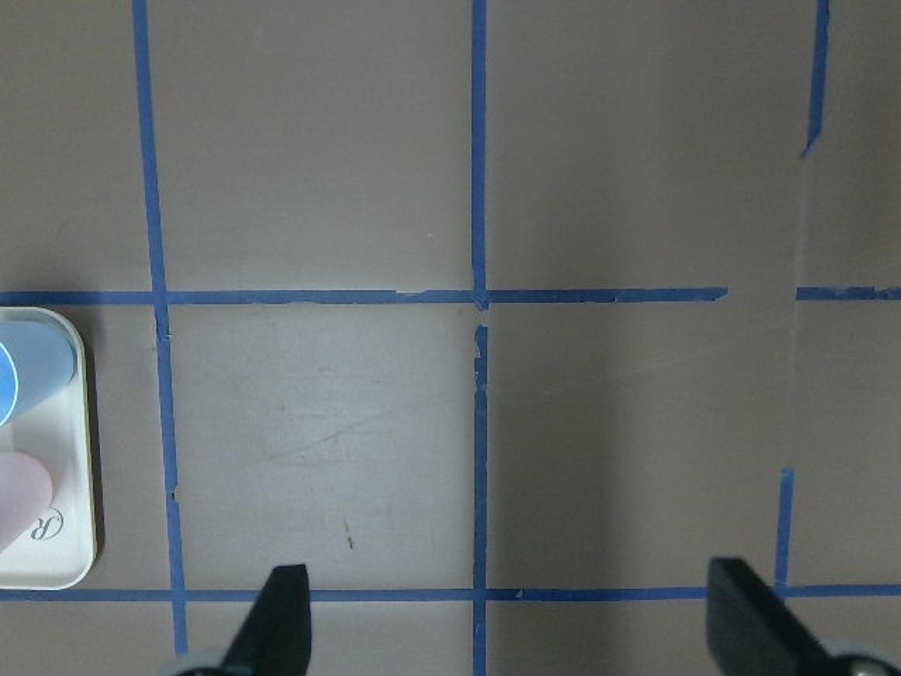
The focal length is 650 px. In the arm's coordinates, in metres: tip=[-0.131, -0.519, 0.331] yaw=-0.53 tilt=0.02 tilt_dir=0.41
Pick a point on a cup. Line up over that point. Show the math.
Cup: pixel (35, 351)
Spot straight below the gripper: (469, 371)
Gap right in the image ~ -0.298 m
Gap up in the image ~ 0.030 m
Image right, in the arm's axes = (cos(yaw), sin(yaw)) = (cos(-0.53), sin(-0.53)) = (0.863, -0.506)
Image up, in the arm's axes = (-sin(yaw), cos(yaw)) = (0.506, 0.863)
Move = gap right * image right + gap up * image up = -0.298 * (0.863, -0.506) + 0.030 * (0.506, 0.863) = (-0.242, 0.177) m
New position = tip + move = (-0.131, -0.519) + (-0.242, 0.177) = (-0.373, -0.342) m
Distance to move = sqrt((-0.242)**2 + 0.177**2) = 0.300 m
Already lined up (within 0.02 m)? 0.300 >= 0.02, so no
